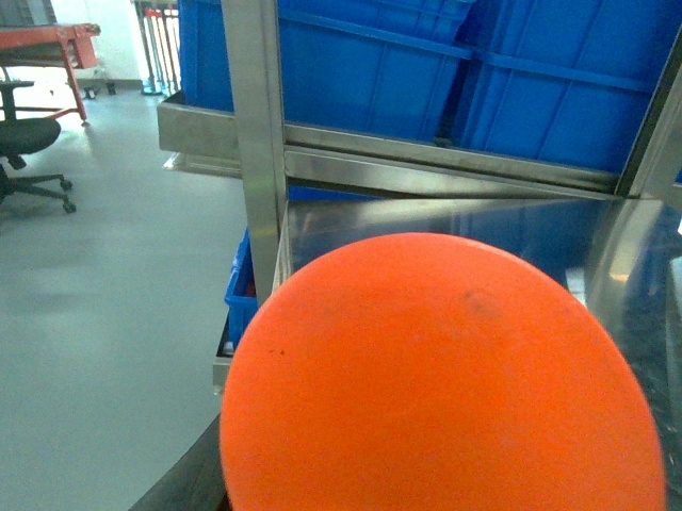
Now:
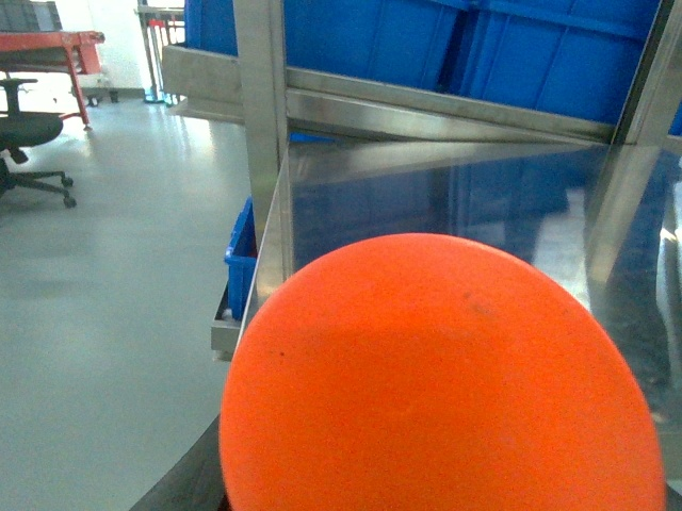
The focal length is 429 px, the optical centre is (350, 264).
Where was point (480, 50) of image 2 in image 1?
[482, 102]
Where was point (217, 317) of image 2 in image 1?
[219, 353]
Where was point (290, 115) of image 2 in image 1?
[289, 174]
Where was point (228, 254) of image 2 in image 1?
[229, 294]
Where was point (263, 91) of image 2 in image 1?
[261, 153]
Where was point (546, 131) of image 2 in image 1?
[548, 181]
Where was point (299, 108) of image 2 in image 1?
[299, 165]
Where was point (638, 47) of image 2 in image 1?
[645, 99]
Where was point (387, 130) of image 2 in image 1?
[387, 187]
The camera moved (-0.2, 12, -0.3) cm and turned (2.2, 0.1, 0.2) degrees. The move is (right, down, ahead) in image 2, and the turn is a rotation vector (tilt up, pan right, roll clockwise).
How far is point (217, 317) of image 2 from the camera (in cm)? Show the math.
In image 1: (219, 353)
Lens distortion: small
Corrected for the turn = (219, 353) rotated by (-2.2, -0.1, -0.2) degrees = (217, 371)
Parallax in y = 371 - 317 = 54 px
Pixels from centre = 371 - 264 = 107 px
Depth = (focal length · move down - pixels from centre · move ahead) / parallax = (429 · 12 - 107 · (-0.3)) / 54 = (5148 - (-32.1)) / 54 = 5180.1 / 54 = 95.9 cm
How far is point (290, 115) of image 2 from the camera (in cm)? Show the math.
In image 1: (289, 174)
Lens distortion: small
Corrected for the turn = (289, 174) rotated by (-2.2, -0.1, -0.2) degrees = (288, 191)
Parallax in y = 191 - 115 = 76 px
Pixels from centre = 191 - 264 = -73 px
Depth = (focal length · move down - pixels from centre · move ahead) / parallax = (429 · 12 - (-73) · (-0.3)) / 76 = (5148 - 21.9) / 76 = 5126.1 / 76 = 67.4 cm
